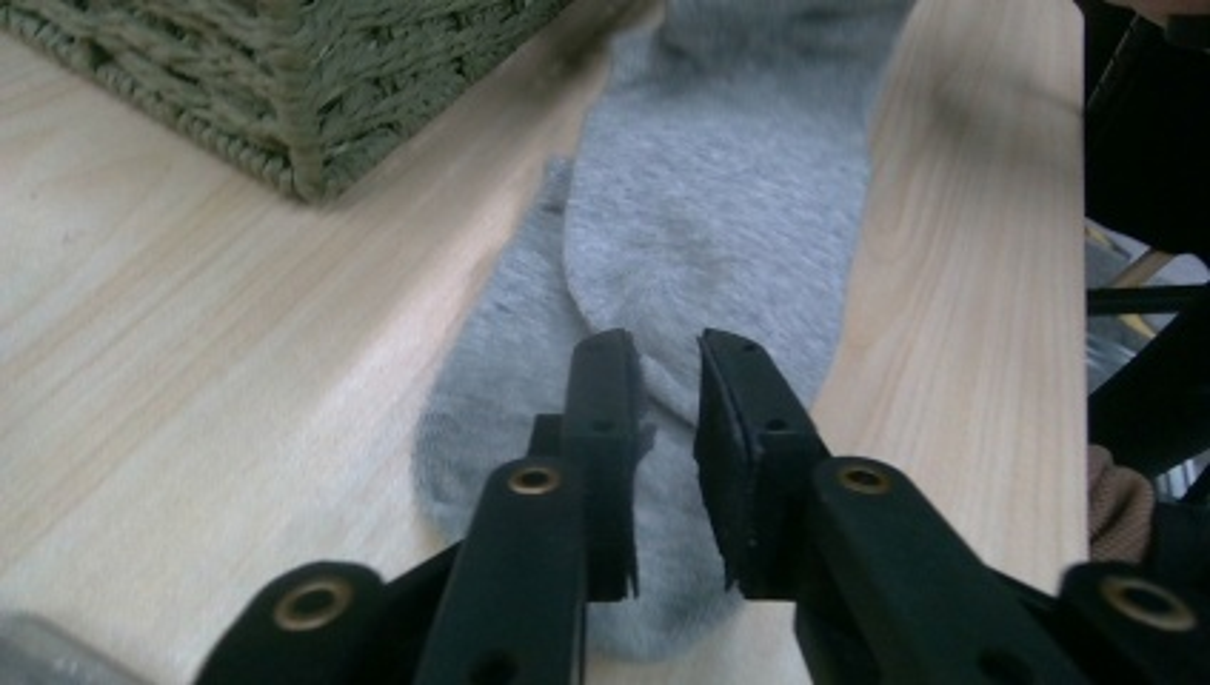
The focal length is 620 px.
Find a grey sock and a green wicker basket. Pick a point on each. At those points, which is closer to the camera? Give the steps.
Grey sock: at (720, 164), depth ≈ 17.6 cm
Green wicker basket: at (295, 81), depth ≈ 11.3 cm
Comparison: 11.3 < 17.6
Closer: green wicker basket
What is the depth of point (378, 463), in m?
0.117
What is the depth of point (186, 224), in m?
0.132
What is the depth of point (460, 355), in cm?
12.2
